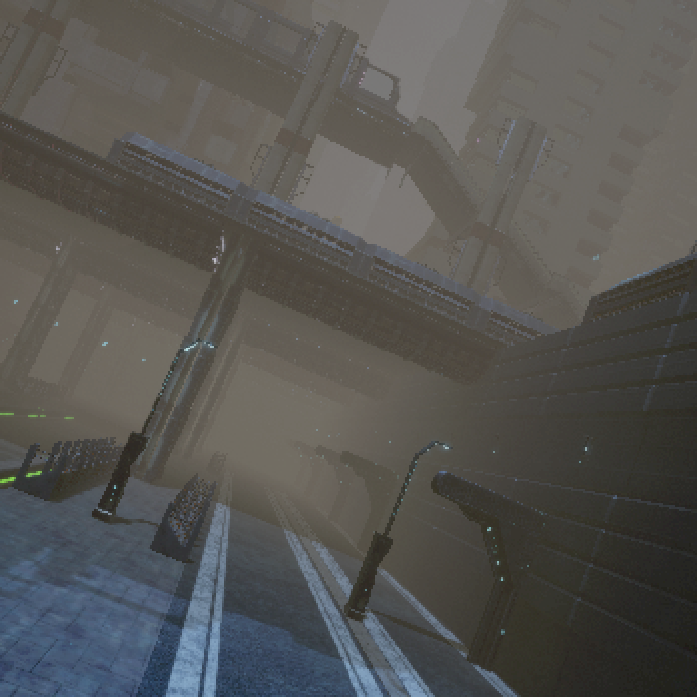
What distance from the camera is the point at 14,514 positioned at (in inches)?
556

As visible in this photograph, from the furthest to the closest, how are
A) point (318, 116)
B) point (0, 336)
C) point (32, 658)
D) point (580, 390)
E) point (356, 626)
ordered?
1. point (0, 336)
2. point (318, 116)
3. point (580, 390)
4. point (356, 626)
5. point (32, 658)

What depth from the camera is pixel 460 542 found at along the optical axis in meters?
24.8

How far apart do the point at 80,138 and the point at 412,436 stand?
3717 cm

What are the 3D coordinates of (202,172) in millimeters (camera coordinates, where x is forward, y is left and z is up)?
(28819, 6551, 7752)

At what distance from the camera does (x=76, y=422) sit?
53.8 meters

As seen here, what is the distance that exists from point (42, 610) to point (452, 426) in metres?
25.1

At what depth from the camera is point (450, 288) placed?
98.8 ft

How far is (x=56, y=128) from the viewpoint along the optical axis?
5230 centimetres

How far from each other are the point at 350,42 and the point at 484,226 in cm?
1471

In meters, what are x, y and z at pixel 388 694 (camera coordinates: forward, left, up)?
(12.54, -0.79, -6.99)

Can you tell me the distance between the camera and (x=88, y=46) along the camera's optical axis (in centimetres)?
5056

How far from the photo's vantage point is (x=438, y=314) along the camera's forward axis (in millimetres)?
29445

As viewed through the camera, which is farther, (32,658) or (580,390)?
(580,390)

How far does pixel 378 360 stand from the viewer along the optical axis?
45.6 meters

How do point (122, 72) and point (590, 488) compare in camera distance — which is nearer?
point (590, 488)

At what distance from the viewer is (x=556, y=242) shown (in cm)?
5986

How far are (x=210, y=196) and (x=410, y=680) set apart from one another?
21.5 meters

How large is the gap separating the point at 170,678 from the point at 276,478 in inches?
2738

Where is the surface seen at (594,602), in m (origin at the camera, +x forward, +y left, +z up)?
(15.99, -6.19, -6.45)

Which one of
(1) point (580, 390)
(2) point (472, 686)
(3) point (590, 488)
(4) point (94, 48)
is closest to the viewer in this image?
(2) point (472, 686)

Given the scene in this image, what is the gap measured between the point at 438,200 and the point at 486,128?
1743 centimetres

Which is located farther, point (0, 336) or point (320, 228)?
point (0, 336)
